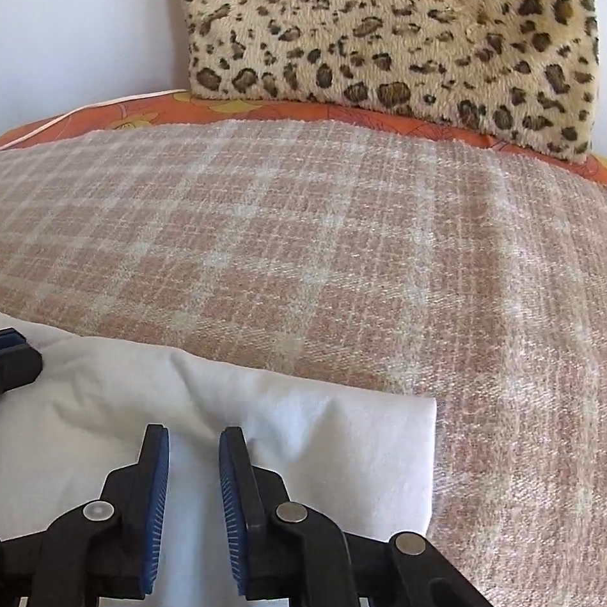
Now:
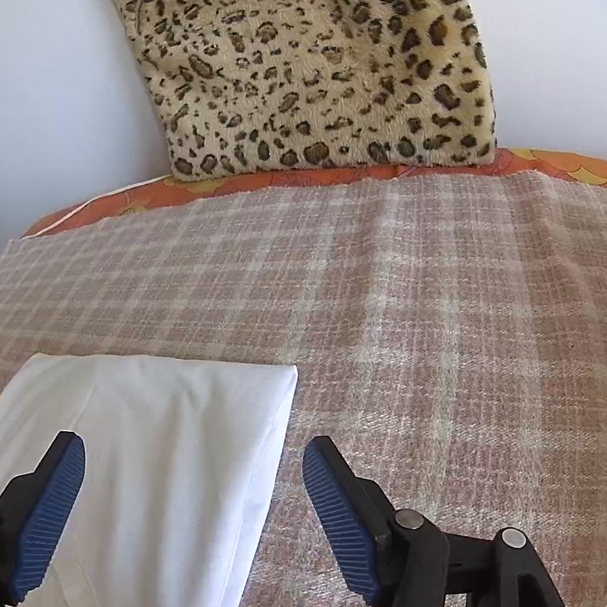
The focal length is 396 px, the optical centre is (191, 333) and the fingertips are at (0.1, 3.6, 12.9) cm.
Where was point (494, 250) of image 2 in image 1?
out of view
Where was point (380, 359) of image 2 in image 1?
[526, 398]
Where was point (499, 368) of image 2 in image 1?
out of view
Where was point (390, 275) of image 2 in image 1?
[521, 277]
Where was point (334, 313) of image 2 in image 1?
[461, 317]
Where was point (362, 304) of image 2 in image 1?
[498, 311]
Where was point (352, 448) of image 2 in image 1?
[502, 531]
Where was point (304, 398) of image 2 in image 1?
[436, 447]
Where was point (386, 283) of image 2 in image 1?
[519, 286]
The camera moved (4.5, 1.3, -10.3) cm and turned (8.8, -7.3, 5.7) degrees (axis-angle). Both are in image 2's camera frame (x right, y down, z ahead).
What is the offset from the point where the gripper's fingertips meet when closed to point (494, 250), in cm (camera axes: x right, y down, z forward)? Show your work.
Match in image 1: out of view, so can't triangulate
Depth ≈ 19.6 cm
Right of the camera ≈ 19.6 cm
Down from the camera ≈ -5.4 cm
Offset = (right, down, depth) − fingertips = (19.6, -5.4, 19.6) − (0.1, 3.6, 12.9) = (19.5, -9.0, 6.7) cm
Between the fingers? no
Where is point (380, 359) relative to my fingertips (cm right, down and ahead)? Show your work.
Match in image 1: (526, 398)
Lens distortion: too large to triangulate
Depth ≈ 19.2 cm
Right of the camera ≈ 10.0 cm
Down from the camera ≈ 1.4 cm
Offset = (right, down, depth) − fingertips = (10.0, 1.4, 19.2) − (0.1, 3.6, 12.9) = (9.9, -2.2, 6.3) cm
Between the fingers? no
